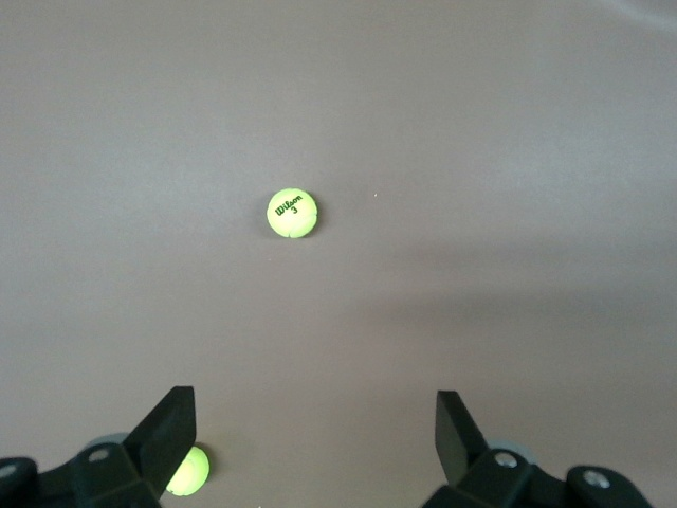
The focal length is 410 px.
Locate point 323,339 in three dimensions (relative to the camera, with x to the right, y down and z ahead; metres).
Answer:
(-0.029, 0.123, 0.629)

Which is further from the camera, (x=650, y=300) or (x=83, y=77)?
(x=650, y=300)

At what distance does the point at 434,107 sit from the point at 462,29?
116 millimetres

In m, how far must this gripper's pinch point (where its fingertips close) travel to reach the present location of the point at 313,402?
0.504

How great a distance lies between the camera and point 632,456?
0.657 meters

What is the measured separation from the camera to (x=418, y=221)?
2.004ft

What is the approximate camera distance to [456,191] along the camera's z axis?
0.607 metres

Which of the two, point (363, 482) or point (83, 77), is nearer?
point (83, 77)

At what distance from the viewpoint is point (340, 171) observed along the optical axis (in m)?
0.601

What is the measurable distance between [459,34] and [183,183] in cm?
45.3

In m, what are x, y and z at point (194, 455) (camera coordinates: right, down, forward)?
(-0.224, 0.298, 0.617)

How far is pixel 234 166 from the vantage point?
599 millimetres

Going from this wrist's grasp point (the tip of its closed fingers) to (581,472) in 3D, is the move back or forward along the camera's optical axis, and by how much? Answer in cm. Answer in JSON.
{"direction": "back", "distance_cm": 6.2}

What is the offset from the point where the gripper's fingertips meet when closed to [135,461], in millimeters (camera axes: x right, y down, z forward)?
(-49, -4, -48)

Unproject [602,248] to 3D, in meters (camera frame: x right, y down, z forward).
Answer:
(0.396, -0.016, 0.619)

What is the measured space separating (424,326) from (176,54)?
1.768 ft

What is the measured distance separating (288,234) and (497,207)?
31.2 centimetres

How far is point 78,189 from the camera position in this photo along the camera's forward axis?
59.9 centimetres

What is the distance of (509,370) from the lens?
0.638 metres

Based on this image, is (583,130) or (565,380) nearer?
(583,130)

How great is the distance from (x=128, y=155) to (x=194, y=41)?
0.188 m

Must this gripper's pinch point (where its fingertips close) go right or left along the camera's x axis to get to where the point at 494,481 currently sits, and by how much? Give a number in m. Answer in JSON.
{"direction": "right", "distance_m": 0.047}

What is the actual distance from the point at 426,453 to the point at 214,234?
18.81 inches

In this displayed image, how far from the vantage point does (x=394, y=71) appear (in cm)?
58.7

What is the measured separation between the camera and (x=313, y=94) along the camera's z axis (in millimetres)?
589
